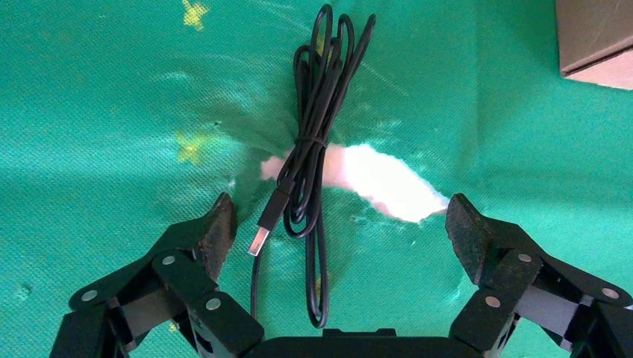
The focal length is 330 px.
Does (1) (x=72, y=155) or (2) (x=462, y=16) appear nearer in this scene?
(1) (x=72, y=155)

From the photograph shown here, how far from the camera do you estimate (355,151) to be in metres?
0.188

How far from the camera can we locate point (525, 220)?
0.210 meters

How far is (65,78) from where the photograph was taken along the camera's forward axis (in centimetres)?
15.3

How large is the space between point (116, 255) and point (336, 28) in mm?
167

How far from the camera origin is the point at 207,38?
170mm

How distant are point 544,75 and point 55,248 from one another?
305 millimetres

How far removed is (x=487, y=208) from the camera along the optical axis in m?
0.205

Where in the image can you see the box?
[593,36]

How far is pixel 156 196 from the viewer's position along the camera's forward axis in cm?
15.8

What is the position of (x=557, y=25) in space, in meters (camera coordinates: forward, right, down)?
(0.231, 0.171, -0.112)

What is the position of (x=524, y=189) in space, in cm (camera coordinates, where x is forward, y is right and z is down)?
(21.1, 13.4, 0.4)

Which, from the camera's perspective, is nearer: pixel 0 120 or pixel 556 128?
pixel 0 120

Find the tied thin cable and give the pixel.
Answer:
(310, 172)

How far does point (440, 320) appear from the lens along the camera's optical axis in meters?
0.193

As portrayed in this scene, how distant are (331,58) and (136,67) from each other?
9.9cm

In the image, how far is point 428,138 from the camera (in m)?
0.196
